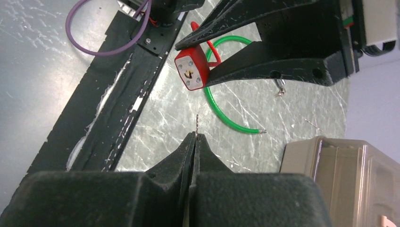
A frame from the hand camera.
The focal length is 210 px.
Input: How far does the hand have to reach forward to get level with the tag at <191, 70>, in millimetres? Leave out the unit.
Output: 57
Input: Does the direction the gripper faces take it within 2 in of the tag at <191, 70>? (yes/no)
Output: Yes
